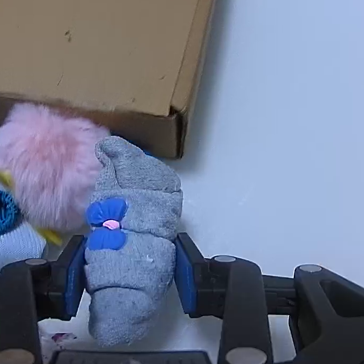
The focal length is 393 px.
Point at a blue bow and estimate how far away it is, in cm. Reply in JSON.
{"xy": [108, 240], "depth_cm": 12.1}
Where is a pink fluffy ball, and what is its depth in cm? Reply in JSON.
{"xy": [47, 163], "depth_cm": 16.3}
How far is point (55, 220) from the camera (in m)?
0.171
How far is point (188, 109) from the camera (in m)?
0.173
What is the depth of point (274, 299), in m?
0.088
